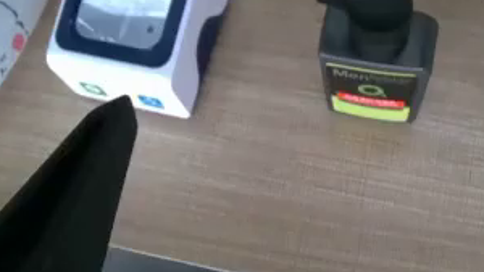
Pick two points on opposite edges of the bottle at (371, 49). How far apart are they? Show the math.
Real span: about 6.5 cm
Opposite edges: (320, 49), (434, 49)
Span in the image = 434 - 320 = 114 px
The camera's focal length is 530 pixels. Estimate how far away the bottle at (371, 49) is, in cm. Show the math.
Distance from the camera = focal length * real span / span in the image = 530 * 6.5 / 114 = 30.2 cm
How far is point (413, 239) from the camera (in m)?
0.370
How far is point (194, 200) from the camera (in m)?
0.395
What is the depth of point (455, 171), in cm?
38.4
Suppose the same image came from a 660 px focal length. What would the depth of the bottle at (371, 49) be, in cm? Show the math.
Distance from the camera = focal length * real span / span in the image = 660 * 6.5 / 114 = 37.6 cm
